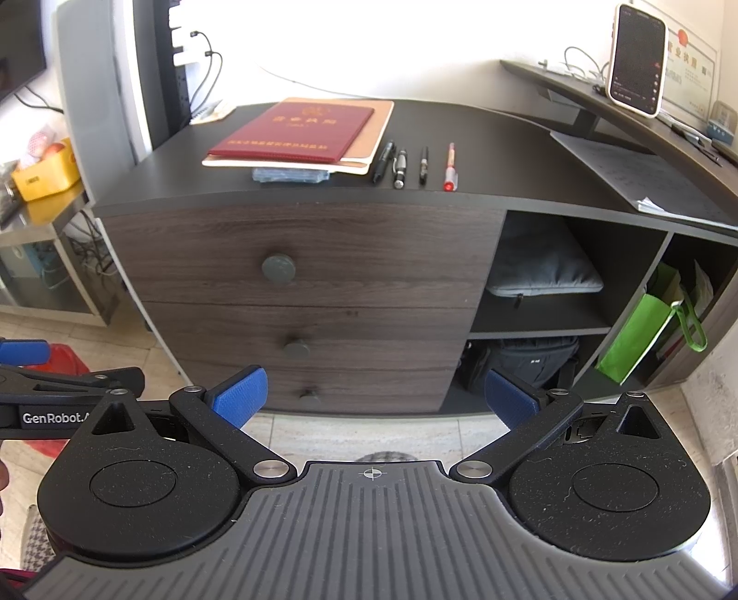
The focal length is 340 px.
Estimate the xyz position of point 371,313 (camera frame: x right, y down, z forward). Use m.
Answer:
(-0.012, 0.027, 0.522)

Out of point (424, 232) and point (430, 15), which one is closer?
point (424, 232)

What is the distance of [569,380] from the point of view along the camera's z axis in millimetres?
740

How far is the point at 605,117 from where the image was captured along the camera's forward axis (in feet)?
1.087

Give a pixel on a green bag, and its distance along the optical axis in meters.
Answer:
(637, 337), 0.717 meters

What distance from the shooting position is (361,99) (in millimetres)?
708

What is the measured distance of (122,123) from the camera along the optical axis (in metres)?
0.507

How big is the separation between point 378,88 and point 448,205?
0.489 m

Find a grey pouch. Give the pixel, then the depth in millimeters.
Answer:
(544, 273), 620 millimeters

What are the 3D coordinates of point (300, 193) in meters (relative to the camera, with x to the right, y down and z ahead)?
(-0.088, -0.116, 0.369)

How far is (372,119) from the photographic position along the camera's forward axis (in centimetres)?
42.7

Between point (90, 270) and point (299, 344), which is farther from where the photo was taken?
point (90, 270)

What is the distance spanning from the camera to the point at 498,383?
116 mm

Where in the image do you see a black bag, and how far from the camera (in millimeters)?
[531, 360], 683 millimeters

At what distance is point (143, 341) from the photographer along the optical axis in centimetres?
92.6

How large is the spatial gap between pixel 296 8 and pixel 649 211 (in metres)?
0.785

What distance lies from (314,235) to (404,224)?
111 millimetres

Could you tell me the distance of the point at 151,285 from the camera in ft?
1.567

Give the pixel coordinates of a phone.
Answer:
[638,59]

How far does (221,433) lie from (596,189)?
0.546 metres
